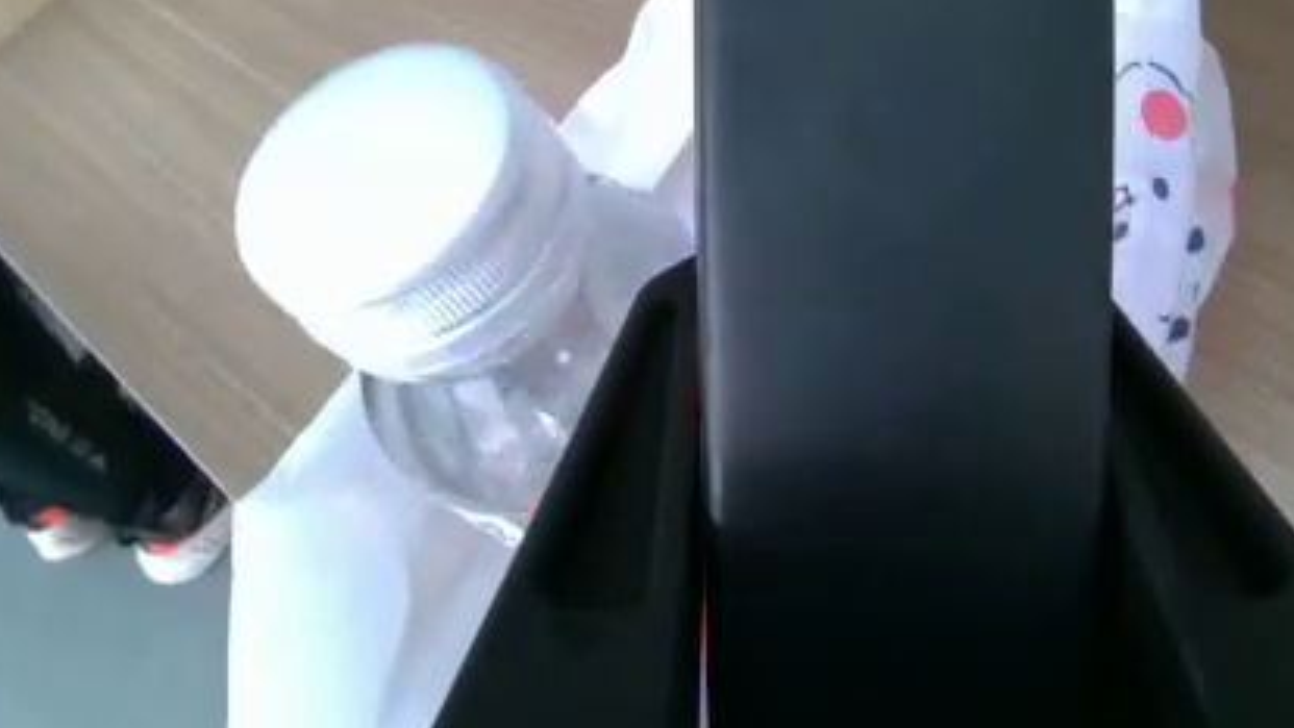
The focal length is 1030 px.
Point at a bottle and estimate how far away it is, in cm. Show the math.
Position in the image: (454, 257)
Opposite edges: (360, 373), (560, 141)
Size in the image = √((560 − 360)² + (373 − 141)²) = 306 px
Physical size ≈ 3.7 cm
Depth = focal length × physical size / size in the image = 1030 × 3.7 / 306 = 12.5 cm
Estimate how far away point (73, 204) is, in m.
0.447
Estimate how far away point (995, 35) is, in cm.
7.6
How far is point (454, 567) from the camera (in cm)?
29.3
